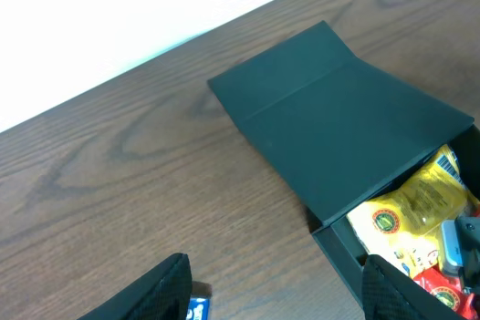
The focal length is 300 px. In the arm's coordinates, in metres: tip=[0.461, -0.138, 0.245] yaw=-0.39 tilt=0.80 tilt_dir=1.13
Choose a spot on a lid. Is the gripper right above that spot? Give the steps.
Lid: pixel (341, 126)
Going straight down, the gripper lands at: (260, 270)
Error right in the image ≈ 0.090 m
Error up in the image ≈ 0.158 m
Image right, in the arm's axes = (cos(yaw), sin(yaw)) = (cos(-0.39), sin(-0.39)) = (0.925, -0.380)
Image up, in the arm's axes = (-sin(yaw), cos(yaw)) = (0.380, 0.925)
Move = error right * image right + error up * image up = 0.090 * (0.925, -0.380) + 0.158 * (0.380, 0.925) = (0.143, 0.112) m
New position = tip + move = (0.461, -0.138) + (0.143, 0.112) = (0.604, -0.026) m
Length of the move = sqrt(0.143^2 + 0.112^2) = 0.182 m
Lined up (within 0.02 m)? 0.182 >= 0.02, so no
